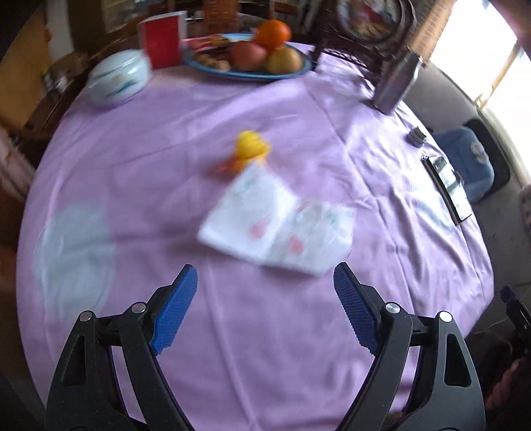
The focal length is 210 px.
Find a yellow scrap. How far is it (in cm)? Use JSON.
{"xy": [251, 149], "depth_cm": 21.6}
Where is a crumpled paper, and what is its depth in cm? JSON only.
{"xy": [279, 225], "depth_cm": 21.5}
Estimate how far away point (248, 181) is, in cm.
18.2
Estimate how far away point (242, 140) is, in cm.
21.3
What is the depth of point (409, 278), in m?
0.219
